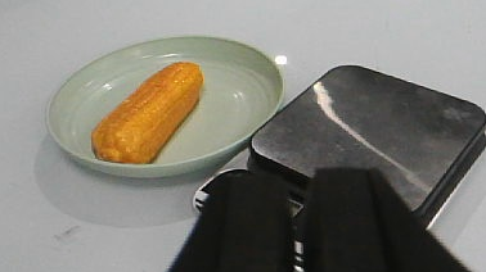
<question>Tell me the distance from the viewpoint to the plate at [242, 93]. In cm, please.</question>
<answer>Approx. 56.7 cm.</answer>
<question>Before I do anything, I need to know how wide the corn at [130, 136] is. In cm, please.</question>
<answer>Approx. 4.5 cm.</answer>
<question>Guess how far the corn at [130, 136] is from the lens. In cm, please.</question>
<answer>Approx. 46.4 cm.</answer>
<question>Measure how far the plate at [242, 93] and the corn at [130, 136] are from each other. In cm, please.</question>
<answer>Approx. 13.0 cm.</answer>
